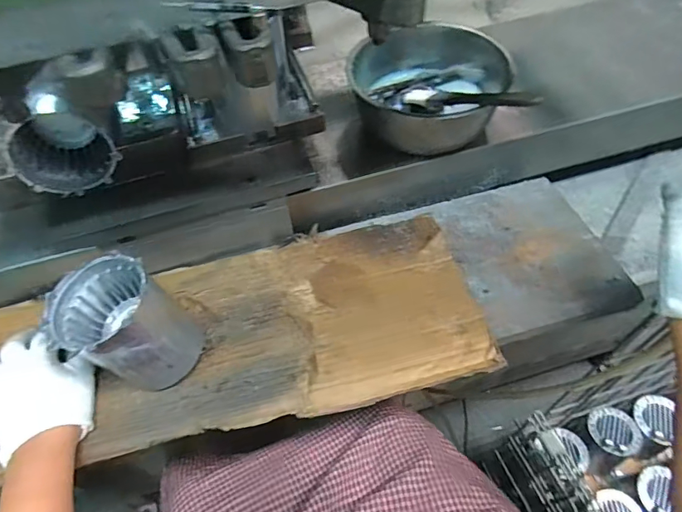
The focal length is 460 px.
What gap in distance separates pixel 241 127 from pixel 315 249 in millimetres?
161

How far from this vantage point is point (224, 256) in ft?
1.86

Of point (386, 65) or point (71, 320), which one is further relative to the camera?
point (386, 65)

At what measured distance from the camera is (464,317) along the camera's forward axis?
482 mm

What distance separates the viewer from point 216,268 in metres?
0.55

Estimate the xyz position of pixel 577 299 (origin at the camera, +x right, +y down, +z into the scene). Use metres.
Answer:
(0.254, 0.048, 0.503)

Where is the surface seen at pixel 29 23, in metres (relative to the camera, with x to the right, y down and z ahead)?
(-0.182, -0.135, 0.271)

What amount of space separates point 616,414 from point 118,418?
2.710 ft

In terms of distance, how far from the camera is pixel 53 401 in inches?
16.73

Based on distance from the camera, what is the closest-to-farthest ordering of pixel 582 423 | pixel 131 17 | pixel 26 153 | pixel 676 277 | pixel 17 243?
1. pixel 131 17
2. pixel 676 277
3. pixel 26 153
4. pixel 17 243
5. pixel 582 423

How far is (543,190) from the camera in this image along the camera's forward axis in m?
0.61

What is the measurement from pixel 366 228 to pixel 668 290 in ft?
1.00

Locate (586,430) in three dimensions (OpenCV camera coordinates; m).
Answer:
(0.437, 0.311, 0.828)

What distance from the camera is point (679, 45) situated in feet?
2.19

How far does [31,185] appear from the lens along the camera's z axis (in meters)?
0.45

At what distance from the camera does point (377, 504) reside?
515mm

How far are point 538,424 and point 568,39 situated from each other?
574 millimetres

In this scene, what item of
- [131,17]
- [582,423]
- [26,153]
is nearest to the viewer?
[131,17]

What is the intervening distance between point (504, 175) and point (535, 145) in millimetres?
55

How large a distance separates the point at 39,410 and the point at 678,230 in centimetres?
58.9

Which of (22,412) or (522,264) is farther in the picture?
(522,264)

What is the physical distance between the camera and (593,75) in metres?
0.65

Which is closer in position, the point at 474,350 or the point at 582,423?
the point at 474,350
